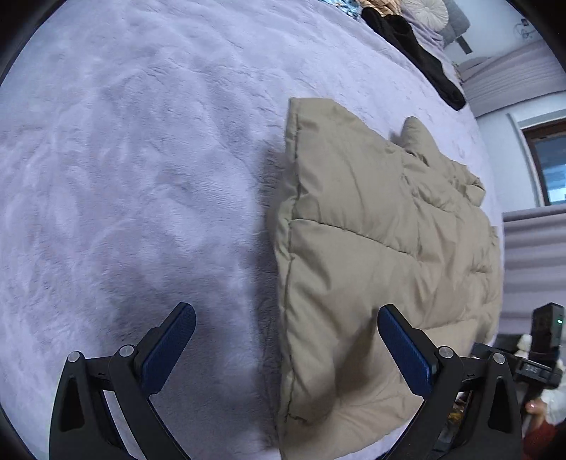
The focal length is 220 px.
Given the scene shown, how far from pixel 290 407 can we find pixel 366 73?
41.1 cm

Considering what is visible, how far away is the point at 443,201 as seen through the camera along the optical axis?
181 millimetres

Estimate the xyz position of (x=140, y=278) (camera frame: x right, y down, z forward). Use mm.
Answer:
(-79, 20, 100)

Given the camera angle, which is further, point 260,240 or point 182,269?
point 260,240

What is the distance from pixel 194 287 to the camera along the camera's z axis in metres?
0.114

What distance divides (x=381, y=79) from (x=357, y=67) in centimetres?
6.8

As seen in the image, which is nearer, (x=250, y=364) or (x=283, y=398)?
(x=283, y=398)

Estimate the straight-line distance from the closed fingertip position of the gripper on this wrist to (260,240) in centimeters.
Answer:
3.9

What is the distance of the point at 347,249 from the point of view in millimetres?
115

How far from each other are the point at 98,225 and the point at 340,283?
140mm

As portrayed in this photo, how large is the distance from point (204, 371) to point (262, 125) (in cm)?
17.7

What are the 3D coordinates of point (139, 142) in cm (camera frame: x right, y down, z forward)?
(-9.9, -6.8, 11.3)

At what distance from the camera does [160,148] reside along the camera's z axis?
0.120m

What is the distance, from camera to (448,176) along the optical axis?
25.4 centimetres

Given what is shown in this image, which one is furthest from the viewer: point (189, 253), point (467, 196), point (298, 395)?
point (467, 196)

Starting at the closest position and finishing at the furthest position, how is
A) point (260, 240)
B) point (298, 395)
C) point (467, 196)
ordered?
1. point (298, 395)
2. point (260, 240)
3. point (467, 196)

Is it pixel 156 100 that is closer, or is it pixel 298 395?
pixel 298 395

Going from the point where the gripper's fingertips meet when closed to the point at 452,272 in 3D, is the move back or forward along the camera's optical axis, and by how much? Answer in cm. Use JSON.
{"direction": "forward", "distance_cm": 2.8}

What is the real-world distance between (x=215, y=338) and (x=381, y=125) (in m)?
0.303

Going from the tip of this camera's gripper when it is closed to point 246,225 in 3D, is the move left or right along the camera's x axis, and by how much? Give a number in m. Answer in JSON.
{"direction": "left", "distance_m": 0.024}

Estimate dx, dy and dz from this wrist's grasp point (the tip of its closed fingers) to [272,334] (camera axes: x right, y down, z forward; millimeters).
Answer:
(-8, 26, 2)

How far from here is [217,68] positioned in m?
0.139

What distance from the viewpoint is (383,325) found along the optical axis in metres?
0.103

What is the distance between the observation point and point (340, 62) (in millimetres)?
222

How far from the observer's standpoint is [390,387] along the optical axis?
0.405 ft

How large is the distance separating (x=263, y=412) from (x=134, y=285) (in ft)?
0.392

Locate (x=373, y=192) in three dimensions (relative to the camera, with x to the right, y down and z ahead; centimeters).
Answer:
(5.6, -3.1, 12.9)
